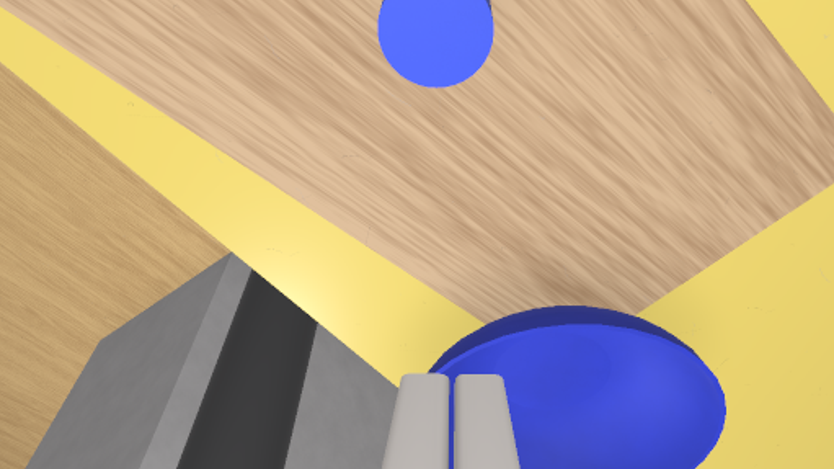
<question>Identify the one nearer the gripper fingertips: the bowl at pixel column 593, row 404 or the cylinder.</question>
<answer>The cylinder.</answer>
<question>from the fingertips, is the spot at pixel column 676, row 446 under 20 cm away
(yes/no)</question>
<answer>No.</answer>
